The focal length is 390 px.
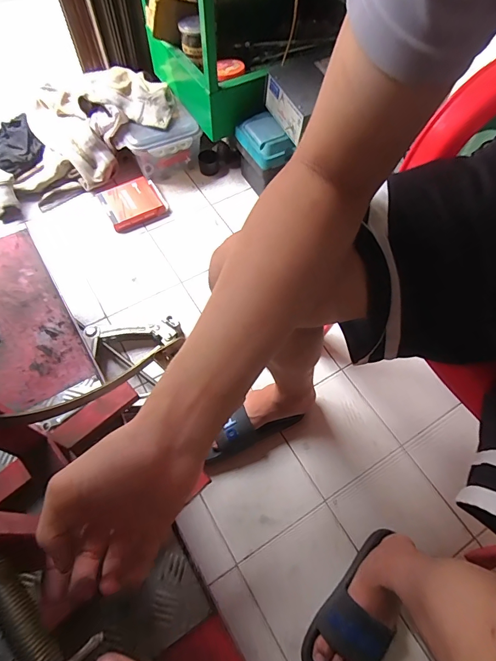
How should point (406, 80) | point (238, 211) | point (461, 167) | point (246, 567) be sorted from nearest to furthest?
point (406, 80) → point (461, 167) → point (246, 567) → point (238, 211)

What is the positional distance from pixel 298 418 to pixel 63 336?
1.568 ft

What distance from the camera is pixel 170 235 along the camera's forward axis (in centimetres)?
103.9

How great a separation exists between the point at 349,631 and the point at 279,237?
2.070 ft

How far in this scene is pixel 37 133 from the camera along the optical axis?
1.087m

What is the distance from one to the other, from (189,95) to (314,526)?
1.083 m

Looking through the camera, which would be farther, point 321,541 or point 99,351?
point 99,351

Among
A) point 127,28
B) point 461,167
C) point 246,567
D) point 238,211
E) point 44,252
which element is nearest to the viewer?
point 461,167

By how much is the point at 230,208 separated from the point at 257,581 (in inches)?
34.70

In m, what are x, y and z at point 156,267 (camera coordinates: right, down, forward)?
(-0.233, -0.159, 0.982)

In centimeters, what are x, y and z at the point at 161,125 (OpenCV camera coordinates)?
(-22.7, -53.7, 101.5)

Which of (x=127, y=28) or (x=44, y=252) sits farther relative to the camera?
(x=127, y=28)

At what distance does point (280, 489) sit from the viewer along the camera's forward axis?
75.5 centimetres

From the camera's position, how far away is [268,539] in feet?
2.320

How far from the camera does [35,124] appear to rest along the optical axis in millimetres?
1076

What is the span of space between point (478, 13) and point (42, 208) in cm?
108.7

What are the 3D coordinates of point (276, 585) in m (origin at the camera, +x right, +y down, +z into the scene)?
(0.049, 0.439, 0.667)

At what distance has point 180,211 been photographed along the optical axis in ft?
3.486

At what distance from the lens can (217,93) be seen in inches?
36.30

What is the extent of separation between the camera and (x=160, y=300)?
3.036 feet

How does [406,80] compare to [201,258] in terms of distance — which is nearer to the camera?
[406,80]

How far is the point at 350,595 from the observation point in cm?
63.3

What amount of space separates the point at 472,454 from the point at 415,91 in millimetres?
752
